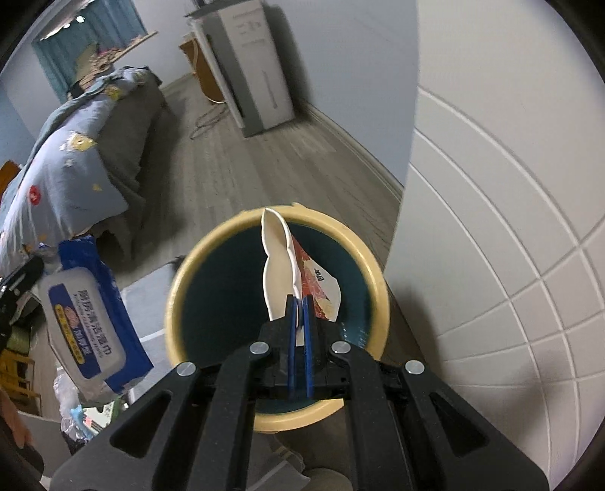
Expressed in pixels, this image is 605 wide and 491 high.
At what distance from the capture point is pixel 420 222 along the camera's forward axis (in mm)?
244

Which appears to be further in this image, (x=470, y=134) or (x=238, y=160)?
(x=238, y=160)

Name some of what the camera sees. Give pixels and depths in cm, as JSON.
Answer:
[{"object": "yellow-rimmed teal bin", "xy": [182, 280], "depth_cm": 27.2}, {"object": "crushed white paper cup", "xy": [282, 264], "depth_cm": 14.1}]

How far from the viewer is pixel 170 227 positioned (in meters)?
0.719

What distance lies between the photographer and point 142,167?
1029mm

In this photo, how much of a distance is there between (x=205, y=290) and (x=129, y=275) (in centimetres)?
59.2

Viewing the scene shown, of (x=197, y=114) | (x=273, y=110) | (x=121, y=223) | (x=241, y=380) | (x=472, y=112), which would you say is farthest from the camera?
(x=197, y=114)

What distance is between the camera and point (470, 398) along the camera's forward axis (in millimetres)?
210

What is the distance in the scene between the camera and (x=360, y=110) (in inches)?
19.42

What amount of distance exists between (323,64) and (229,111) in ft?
2.524

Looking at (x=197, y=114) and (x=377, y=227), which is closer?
(x=377, y=227)

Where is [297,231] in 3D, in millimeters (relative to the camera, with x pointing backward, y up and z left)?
(-299, 20, 4)

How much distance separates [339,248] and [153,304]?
289 mm

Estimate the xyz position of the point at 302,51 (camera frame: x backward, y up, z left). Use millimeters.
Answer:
(-555, 640, -9)

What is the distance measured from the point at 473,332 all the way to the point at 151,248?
876mm

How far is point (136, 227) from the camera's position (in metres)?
0.735

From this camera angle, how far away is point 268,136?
851 mm

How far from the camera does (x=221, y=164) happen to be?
0.826 meters
